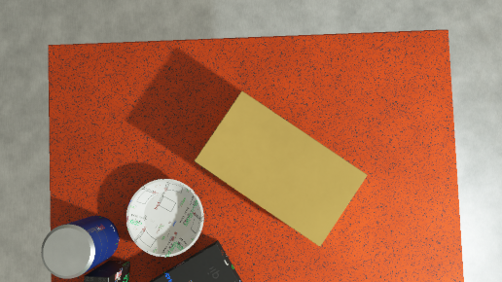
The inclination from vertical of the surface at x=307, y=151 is 90 degrees.
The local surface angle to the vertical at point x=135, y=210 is 31 degrees.
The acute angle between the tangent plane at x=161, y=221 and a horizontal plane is 0 degrees.
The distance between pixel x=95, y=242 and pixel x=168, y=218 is 13.0 cm.
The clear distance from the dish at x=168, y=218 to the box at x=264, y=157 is 3.6 cm.
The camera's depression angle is 87 degrees.
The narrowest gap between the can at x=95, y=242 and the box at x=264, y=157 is 15.1 cm.
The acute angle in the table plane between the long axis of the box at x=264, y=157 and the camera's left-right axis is 34 degrees.
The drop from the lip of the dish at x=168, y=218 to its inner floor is 2.6 cm.
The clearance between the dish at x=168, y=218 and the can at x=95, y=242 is 2.1 cm.
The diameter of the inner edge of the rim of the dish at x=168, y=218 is 10.1 cm.
